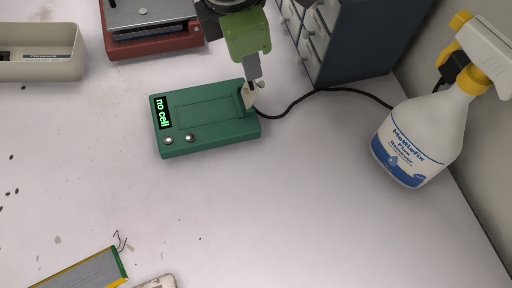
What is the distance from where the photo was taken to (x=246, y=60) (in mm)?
461

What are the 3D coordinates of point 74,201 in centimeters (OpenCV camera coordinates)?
(-26.2, 8.3, 52.8)

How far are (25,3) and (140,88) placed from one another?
0.307 m

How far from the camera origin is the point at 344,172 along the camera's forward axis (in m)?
0.579

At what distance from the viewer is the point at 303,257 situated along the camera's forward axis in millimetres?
513

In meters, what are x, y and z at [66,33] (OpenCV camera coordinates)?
(-0.326, -0.190, 0.629)

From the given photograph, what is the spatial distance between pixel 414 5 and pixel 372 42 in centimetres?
7.7

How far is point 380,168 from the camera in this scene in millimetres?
586

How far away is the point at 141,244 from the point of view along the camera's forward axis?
0.507 m

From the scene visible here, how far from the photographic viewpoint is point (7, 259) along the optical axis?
486 mm

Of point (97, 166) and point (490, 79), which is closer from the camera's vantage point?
point (490, 79)

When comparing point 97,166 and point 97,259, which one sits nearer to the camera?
point 97,259

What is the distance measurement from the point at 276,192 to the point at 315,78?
21.4cm

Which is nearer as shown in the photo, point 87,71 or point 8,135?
point 8,135

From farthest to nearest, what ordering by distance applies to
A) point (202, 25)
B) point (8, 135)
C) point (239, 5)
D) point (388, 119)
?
point (8, 135) > point (388, 119) > point (202, 25) > point (239, 5)

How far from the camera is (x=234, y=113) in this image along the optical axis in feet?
1.905

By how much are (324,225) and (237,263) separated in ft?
0.451

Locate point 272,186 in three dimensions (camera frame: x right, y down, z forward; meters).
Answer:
(0.025, 0.065, 0.560)

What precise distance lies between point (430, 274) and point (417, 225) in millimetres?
70

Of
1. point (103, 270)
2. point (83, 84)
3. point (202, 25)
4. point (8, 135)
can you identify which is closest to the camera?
point (202, 25)

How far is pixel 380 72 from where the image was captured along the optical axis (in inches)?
26.04

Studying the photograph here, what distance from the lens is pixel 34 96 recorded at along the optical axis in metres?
0.606

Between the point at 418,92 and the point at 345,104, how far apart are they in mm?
133
